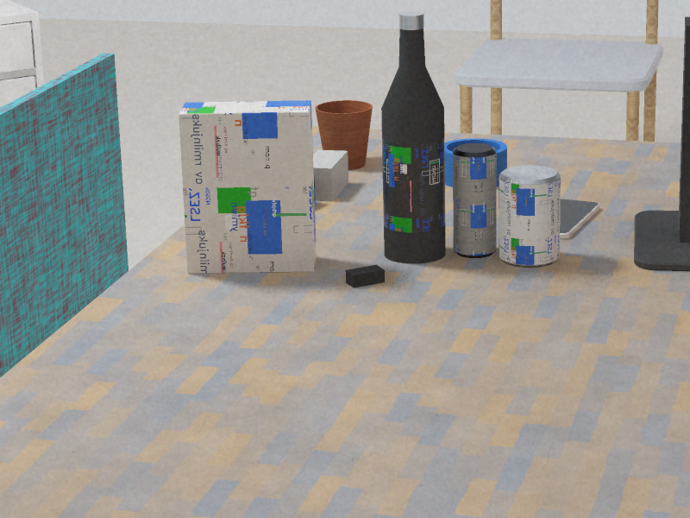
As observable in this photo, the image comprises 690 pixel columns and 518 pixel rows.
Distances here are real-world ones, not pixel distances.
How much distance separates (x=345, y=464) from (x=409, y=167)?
597mm

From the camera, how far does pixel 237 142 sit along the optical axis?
219.2 centimetres

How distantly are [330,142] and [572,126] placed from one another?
3006mm

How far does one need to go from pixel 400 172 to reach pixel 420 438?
540mm

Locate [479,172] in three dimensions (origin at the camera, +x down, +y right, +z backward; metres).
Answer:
(-0.105, 0.162, -2.236)

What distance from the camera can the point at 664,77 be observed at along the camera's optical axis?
6.166m

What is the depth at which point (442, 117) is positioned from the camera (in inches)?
87.59

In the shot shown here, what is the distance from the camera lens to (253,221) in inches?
87.49

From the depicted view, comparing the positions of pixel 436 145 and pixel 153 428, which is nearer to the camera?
pixel 153 428

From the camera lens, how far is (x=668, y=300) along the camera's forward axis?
83.06 inches

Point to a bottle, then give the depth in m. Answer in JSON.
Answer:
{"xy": [413, 154], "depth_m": 2.216}

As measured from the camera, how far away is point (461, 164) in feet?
7.347

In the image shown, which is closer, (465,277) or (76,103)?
(465,277)

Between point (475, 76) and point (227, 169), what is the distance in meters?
2.059

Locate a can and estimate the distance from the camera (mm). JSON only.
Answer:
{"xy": [474, 200], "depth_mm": 2247}

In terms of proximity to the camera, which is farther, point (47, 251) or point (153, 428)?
point (47, 251)

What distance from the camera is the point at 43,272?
278.0cm

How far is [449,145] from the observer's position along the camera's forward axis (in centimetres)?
261.2

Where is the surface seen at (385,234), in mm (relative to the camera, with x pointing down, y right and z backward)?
(-30, 50, -2274)
